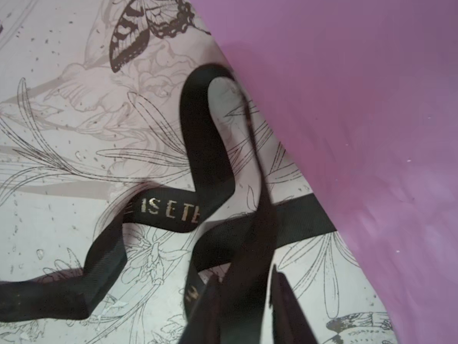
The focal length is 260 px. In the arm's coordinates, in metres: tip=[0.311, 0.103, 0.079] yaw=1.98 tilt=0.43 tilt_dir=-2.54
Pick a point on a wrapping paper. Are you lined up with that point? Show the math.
Wrapping paper: pixel (419, 44)
Going straight down, the gripper lands at: (252, 221)
Gap right in the picture ≈ 0.088 m
Gap up in the picture ≈ 0.095 m
Picture right, in the arm's axes = (cos(yaw), sin(yaw)) = (cos(1.98), sin(1.98)) = (-0.398, 0.917)
Picture up, in the arm's axes = (-sin(yaw), cos(yaw)) = (-0.917, -0.398)
Move = gap right · picture right + gap up · picture up = 0.088 · (-0.398, 0.917) + 0.095 · (-0.917, -0.398) = (-0.122, 0.043) m
Goal = tip + move = (0.311, 0.103) + (-0.122, 0.043) = (0.189, 0.146) m
Distance to move = √((-0.122)² + 0.043²) = 0.129 m
Lined up (within 0.02 m)? 0.129 ≥ 0.02, so no
